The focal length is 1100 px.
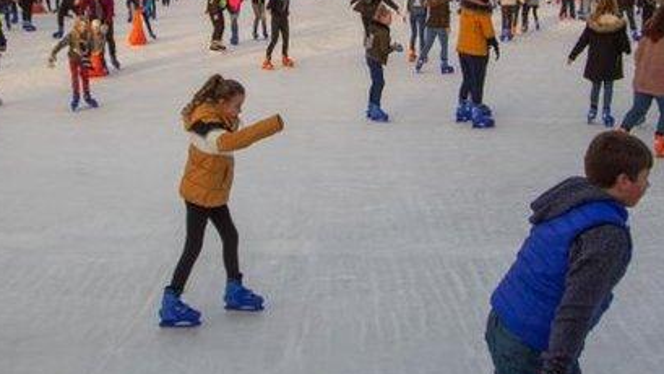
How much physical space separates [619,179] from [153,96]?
8.69 metres

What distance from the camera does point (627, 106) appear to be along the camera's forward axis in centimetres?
1014

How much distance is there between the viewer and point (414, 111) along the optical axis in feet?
31.5

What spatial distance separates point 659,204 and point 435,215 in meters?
1.36

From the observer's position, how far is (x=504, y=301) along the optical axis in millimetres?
2467

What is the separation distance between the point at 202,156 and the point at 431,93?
687 cm

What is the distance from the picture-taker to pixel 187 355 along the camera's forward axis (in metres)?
3.91

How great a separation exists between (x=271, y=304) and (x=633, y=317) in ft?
4.77

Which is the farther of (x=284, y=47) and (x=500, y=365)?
(x=284, y=47)

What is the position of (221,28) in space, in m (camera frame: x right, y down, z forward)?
(-1.48, -2.12, 14.86)

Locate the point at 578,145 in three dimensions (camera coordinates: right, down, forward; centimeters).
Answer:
(182, -30, 808)

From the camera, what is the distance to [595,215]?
2.23 metres

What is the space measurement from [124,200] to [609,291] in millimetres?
4411

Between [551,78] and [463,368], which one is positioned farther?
[551,78]

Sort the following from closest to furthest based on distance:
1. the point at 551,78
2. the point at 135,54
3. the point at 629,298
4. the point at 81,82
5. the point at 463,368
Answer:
the point at 463,368 → the point at 629,298 → the point at 81,82 → the point at 551,78 → the point at 135,54

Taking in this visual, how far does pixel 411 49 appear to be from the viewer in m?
12.8

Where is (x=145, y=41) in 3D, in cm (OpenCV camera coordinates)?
(-277, -215, 1645)

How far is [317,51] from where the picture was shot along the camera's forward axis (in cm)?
1505

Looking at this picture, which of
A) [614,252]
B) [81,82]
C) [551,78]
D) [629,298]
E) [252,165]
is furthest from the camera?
[551,78]

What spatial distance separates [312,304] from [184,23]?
16.4 metres

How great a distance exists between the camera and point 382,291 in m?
4.67

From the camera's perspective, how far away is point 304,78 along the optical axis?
11.9 meters
